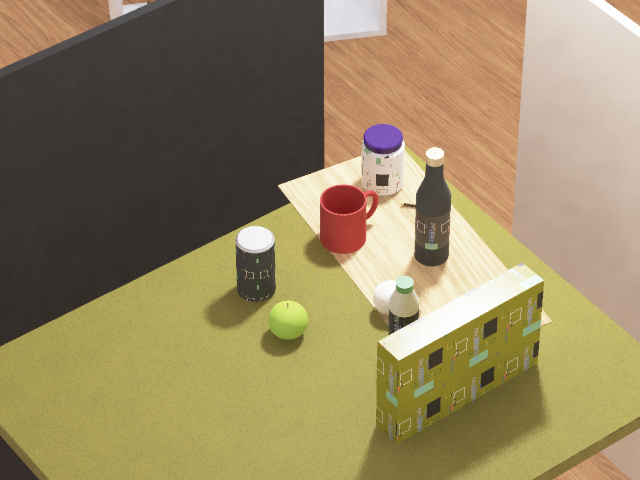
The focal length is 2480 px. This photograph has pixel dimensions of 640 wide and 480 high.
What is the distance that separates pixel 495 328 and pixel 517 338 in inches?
2.85

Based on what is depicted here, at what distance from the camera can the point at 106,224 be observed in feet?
14.881

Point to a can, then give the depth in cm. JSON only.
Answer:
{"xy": [255, 264], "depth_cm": 414.4}

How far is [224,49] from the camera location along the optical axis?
4467 mm

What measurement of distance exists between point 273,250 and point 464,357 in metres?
0.406

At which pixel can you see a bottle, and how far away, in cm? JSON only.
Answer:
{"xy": [403, 304], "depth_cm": 404.8}

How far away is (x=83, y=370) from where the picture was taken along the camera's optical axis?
4.092 meters

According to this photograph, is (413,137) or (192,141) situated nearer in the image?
(192,141)

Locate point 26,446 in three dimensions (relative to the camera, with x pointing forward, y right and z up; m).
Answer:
(3.968, -0.470, -0.331)

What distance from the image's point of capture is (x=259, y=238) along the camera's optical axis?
163.26 inches

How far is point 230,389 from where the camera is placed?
159.81 inches

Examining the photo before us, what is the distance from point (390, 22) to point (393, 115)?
35.1cm

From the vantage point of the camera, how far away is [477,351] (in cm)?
396.3

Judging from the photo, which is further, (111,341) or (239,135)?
(239,135)

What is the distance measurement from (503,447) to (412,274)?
16.66 inches

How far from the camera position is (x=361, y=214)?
425.3 cm

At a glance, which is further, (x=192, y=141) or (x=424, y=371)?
(x=192, y=141)

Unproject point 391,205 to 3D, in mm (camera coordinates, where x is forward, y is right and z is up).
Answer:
(4387, 127, 61)

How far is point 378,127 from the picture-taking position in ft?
14.334
